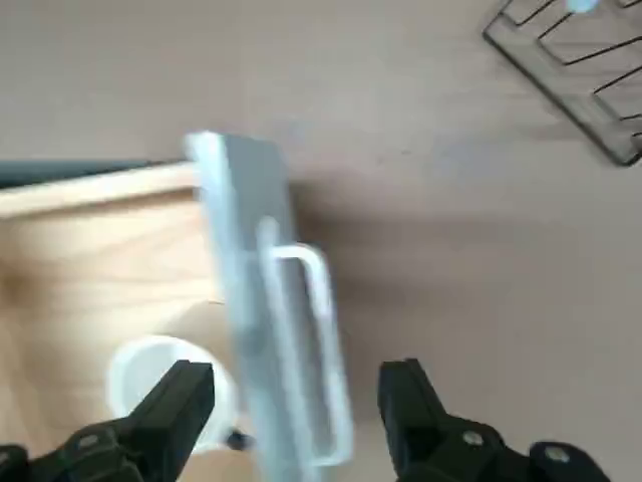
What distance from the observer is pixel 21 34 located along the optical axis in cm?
50.4

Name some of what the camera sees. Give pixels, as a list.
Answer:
- cup [159,373]

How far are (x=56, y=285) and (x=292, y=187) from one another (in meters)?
0.278

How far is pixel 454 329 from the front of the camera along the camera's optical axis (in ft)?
1.688

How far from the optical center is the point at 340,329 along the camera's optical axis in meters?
0.536

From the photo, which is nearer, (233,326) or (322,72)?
(233,326)

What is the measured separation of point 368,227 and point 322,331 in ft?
0.848

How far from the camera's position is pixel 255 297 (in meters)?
0.224

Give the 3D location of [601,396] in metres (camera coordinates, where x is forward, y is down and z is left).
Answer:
(0.508, 0.199, -0.366)

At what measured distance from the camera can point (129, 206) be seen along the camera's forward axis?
34.8 centimetres

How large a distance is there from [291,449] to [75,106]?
519 mm

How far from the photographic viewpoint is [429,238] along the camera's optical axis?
49.3cm

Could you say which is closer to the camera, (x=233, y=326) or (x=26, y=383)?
(x=233, y=326)

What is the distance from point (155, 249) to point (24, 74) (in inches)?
14.79

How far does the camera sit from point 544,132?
449mm

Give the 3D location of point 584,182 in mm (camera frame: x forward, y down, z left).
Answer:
(454, -74, -307)

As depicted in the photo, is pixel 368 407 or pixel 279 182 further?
pixel 368 407

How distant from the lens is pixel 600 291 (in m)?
0.479
